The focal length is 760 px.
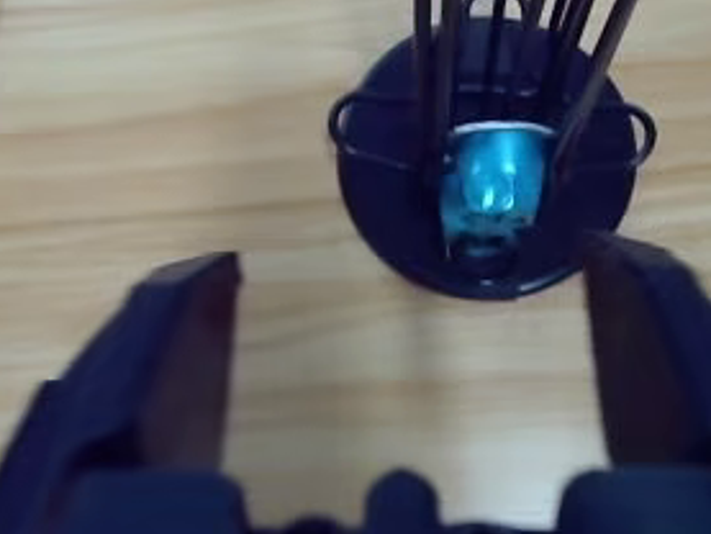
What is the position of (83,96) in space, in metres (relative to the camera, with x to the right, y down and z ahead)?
(-0.106, -0.067, 0.307)

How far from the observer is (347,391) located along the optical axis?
0.270 m

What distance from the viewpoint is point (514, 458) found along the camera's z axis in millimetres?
259

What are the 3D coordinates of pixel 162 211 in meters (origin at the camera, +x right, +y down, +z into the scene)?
(-0.072, -0.021, 0.292)

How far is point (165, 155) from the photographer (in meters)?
0.298

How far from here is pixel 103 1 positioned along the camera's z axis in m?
0.316

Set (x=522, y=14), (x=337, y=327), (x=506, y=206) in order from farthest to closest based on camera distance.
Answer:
1. (x=522, y=14)
2. (x=337, y=327)
3. (x=506, y=206)

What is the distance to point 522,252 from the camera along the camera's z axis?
0.874ft

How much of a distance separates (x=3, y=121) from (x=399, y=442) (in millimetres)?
197

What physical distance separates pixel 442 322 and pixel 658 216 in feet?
0.292

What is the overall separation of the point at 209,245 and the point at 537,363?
0.128 metres

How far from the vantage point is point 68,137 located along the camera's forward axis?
30.3 centimetres

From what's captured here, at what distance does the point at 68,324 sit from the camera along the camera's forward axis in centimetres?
28.5

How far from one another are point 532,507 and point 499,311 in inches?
2.70

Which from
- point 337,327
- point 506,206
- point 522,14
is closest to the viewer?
point 506,206

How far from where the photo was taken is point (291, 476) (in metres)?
0.264

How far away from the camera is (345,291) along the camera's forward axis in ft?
0.916

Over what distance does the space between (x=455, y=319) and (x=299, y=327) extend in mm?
57

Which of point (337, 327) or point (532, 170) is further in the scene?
point (337, 327)

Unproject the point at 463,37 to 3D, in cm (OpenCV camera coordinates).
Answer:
(4.0, -8.6, 28.5)

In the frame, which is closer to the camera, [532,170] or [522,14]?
[532,170]

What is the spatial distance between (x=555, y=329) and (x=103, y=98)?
0.195 meters

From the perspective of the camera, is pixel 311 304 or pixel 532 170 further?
pixel 311 304
